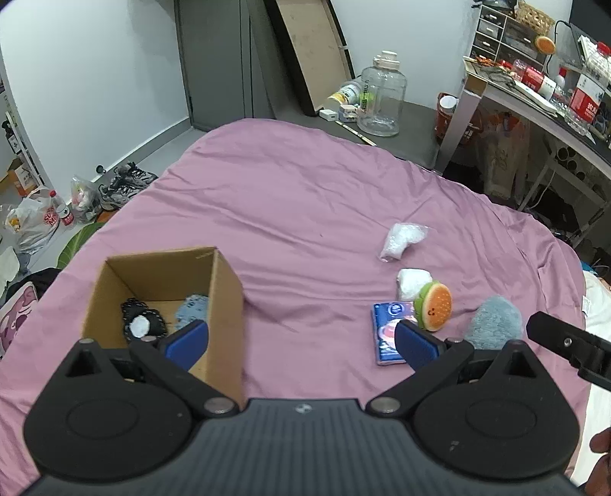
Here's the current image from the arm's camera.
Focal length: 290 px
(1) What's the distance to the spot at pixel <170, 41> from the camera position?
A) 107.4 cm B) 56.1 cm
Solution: A
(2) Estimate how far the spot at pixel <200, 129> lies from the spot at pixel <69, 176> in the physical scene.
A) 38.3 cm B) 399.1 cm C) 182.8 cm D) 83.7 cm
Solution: D
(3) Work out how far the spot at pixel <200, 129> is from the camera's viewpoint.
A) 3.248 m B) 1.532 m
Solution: B
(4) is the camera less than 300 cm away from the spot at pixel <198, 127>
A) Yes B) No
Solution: A
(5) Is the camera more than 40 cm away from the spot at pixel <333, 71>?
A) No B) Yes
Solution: B
